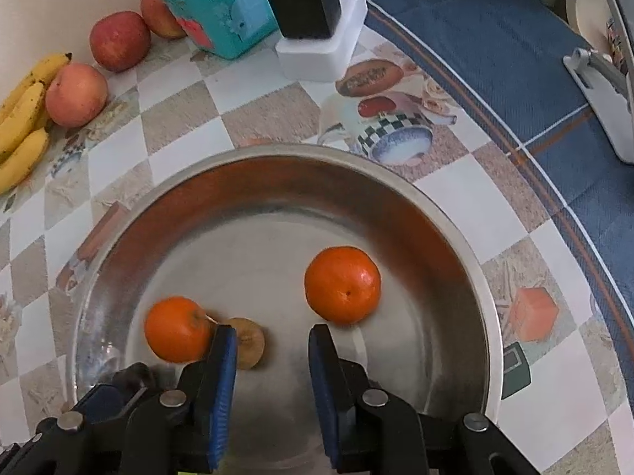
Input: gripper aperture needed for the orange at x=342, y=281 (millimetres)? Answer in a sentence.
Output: The breadth of the orange at x=342, y=281 is about 35 mm.
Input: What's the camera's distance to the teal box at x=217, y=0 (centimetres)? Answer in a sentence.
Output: The distance between the lens and the teal box at x=217, y=0 is 21.1 cm.
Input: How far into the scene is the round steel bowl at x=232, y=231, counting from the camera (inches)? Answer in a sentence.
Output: Looking through the camera, the round steel bowl at x=232, y=231 is about 8.0 in away.
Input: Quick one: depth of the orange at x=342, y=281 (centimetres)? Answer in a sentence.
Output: The orange at x=342, y=281 has a depth from the camera of 14.6 cm.
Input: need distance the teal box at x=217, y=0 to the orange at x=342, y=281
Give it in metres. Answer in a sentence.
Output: The distance from the teal box at x=217, y=0 to the orange at x=342, y=281 is 0.232 m.
